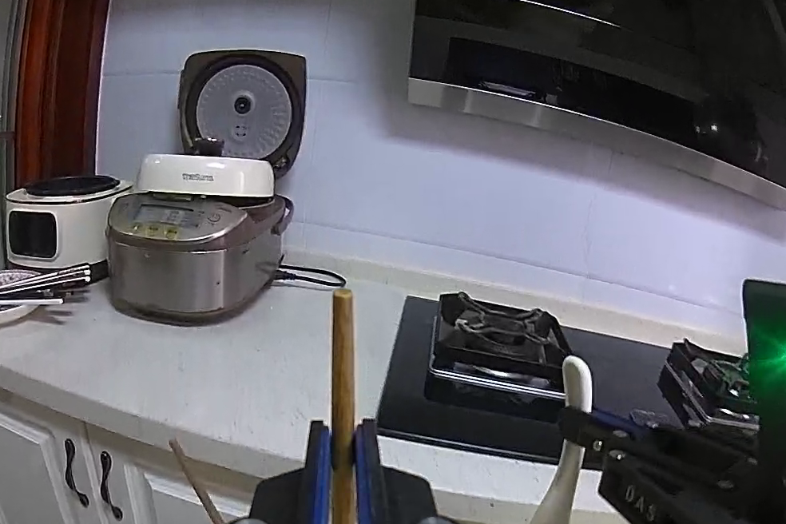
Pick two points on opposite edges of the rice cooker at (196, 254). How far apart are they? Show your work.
Actual size ≈ 24.3 cm
Edges: (192, 322), (204, 156)
Size in pixels = √((204 - 192)² + (322 - 156)²) = 166 px
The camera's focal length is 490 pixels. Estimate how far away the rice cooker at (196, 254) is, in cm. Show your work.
Depth = focal length × actual size / size in pixels = 490 × 24.3 / 166 = 71.7 cm
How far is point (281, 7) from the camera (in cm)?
85.4
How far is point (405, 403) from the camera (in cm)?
59.2
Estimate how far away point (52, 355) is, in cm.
58.9
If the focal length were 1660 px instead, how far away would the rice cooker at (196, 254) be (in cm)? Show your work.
Depth = focal length × actual size / size in pixels = 1660 × 24.3 / 166 = 243.0 cm
